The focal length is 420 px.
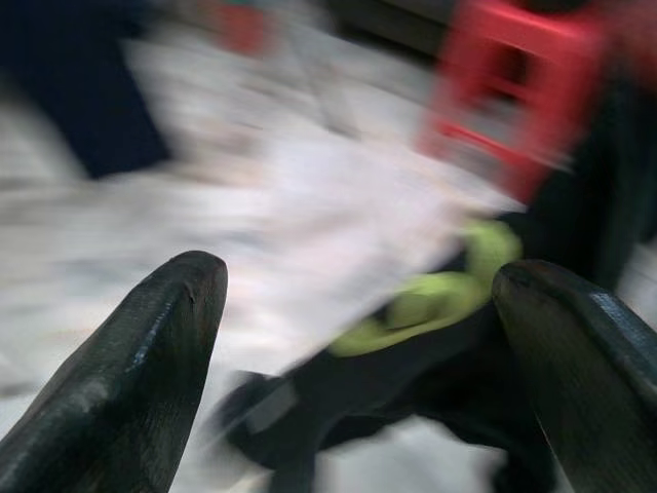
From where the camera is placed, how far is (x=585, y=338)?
67 millimetres

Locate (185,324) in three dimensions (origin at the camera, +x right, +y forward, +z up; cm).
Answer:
(-2.6, 7.2, -1.4)

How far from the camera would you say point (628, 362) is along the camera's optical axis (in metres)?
0.06

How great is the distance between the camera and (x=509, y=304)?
94 millimetres

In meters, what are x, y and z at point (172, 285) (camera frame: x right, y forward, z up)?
(-0.029, 0.074, -0.007)

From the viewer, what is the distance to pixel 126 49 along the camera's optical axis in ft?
2.91

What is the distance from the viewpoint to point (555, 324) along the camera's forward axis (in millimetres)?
75

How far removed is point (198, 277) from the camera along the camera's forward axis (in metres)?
0.08

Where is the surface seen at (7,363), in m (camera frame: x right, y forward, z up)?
(-0.686, 0.863, -0.245)

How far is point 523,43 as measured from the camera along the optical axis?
0.96m

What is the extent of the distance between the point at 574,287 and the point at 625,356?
0.058 feet

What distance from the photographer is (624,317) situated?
67 millimetres

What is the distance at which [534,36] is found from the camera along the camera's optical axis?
0.94 metres

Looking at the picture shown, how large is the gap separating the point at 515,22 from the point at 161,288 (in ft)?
3.64

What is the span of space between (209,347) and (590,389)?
72 mm

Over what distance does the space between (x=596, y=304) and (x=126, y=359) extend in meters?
0.07

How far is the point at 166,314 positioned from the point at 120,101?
3.375 ft
